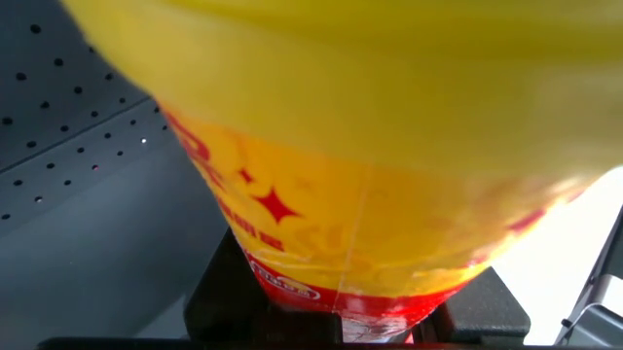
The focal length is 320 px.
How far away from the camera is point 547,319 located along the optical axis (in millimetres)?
394

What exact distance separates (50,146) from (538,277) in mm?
565

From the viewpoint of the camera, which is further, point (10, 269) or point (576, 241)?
point (576, 241)

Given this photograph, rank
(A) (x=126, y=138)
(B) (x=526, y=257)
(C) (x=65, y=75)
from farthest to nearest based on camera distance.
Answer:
(B) (x=526, y=257), (A) (x=126, y=138), (C) (x=65, y=75)

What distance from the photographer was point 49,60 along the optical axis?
0.726 feet

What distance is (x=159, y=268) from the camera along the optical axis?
10.09 inches

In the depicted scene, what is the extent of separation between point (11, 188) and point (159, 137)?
0.399 ft

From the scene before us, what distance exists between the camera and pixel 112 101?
0.890 feet

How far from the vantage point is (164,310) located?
237mm

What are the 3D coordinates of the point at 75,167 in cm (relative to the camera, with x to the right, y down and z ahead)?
(-20.7, -1.0, 27.6)

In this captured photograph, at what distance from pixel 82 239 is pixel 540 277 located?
20.85 inches

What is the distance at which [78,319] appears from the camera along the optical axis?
230 millimetres

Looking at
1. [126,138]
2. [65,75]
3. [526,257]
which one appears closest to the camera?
[65,75]

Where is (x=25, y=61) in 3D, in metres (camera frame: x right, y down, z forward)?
(-0.193, -0.079, 0.212)

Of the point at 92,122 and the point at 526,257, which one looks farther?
the point at 526,257

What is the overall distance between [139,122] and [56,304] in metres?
0.16

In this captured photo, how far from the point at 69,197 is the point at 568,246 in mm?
617

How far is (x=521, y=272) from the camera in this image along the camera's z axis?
0.42 m

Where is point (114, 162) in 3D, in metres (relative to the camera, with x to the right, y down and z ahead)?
(-0.187, -0.015, 0.300)

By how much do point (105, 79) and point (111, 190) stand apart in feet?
0.33

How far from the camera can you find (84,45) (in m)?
0.23

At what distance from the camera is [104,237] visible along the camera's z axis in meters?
0.27

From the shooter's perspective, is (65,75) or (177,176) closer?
(65,75)
